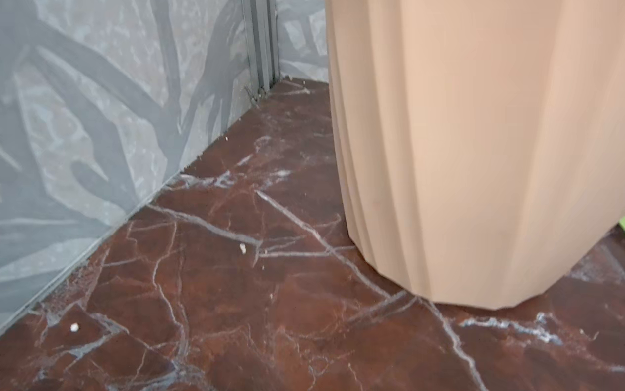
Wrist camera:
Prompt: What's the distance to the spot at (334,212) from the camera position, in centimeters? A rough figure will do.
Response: 26 cm

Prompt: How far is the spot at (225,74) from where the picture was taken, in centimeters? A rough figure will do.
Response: 44 cm

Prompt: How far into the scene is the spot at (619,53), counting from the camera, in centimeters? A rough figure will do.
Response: 9 cm

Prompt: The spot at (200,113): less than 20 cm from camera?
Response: no

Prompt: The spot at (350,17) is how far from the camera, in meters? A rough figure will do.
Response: 0.13 m

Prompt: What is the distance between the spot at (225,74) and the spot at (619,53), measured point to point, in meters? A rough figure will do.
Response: 0.41 m

